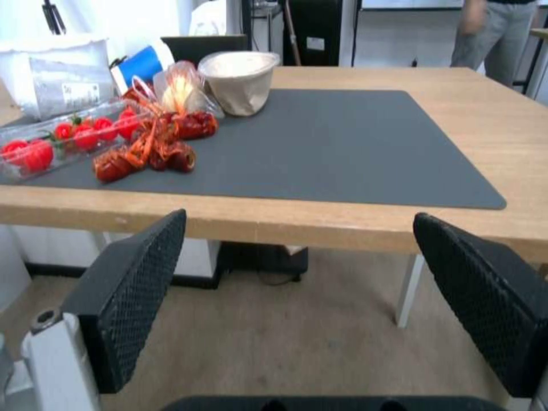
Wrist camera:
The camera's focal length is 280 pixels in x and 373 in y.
Tell me by how much the point at (242, 158) is farther from the camera than the point at (84, 222).
6.4 centimeters
Please tell me the depth of the point at (6, 194) as seen from the camera.
32.4 centimeters
How far is the point at (313, 324) from where the picture was taken?
109.2 centimeters
